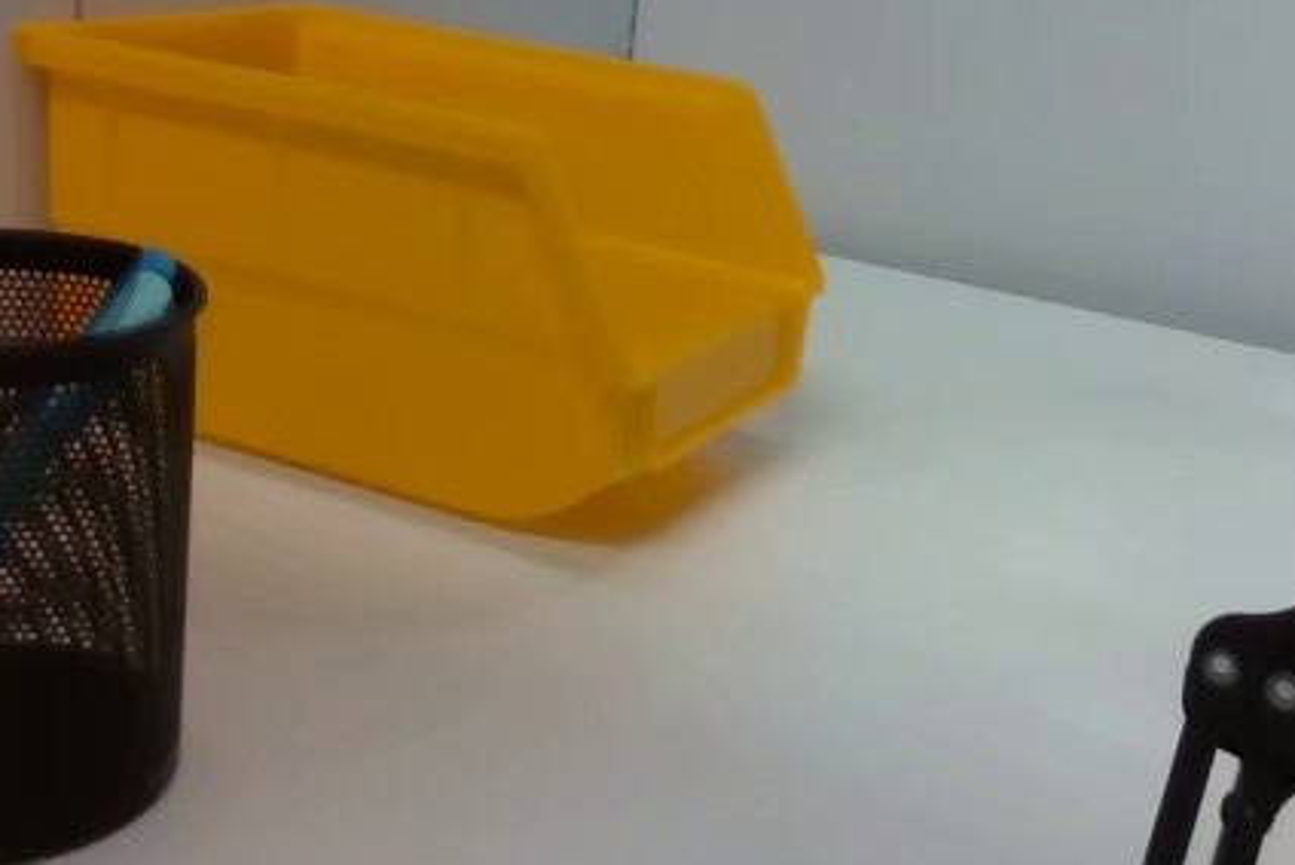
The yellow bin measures 0.236 meters across.
